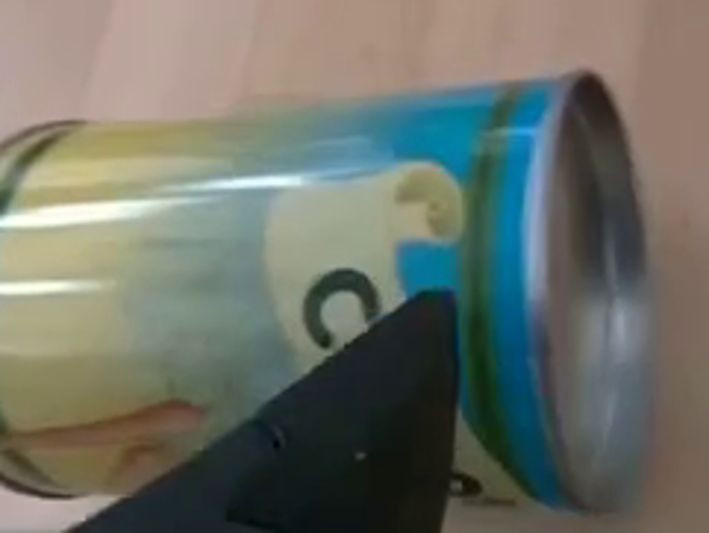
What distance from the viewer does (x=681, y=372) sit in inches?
6.70

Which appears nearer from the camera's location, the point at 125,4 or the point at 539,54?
the point at 539,54

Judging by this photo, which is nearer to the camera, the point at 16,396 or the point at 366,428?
the point at 366,428

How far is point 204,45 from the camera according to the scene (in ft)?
0.795

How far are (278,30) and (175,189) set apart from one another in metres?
0.097

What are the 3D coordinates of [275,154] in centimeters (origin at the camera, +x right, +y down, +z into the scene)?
(-1.1, -1.6, 14.2)

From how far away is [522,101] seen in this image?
5.10 inches

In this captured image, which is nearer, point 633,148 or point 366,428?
point 366,428

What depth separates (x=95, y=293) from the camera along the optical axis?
0.150m

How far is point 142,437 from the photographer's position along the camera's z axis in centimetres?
15.1

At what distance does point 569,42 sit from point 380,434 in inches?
5.62

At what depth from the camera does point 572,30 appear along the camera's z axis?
0.198 m

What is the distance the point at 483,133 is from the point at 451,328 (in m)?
0.038

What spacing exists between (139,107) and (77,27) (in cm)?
3.5

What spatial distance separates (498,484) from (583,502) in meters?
0.019

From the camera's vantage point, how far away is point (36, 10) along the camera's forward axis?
272 mm

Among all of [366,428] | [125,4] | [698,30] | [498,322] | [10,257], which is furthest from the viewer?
[125,4]

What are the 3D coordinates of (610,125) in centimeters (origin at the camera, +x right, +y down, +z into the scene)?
(4.2, -2.3, 15.2)

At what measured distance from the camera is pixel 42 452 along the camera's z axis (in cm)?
16.0

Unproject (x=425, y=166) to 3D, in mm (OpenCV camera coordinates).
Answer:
(10, -13, 128)

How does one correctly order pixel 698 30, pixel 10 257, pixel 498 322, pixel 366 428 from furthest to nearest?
pixel 698 30
pixel 10 257
pixel 498 322
pixel 366 428

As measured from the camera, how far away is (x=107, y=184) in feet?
0.507

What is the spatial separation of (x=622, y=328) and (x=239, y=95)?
11.3 centimetres
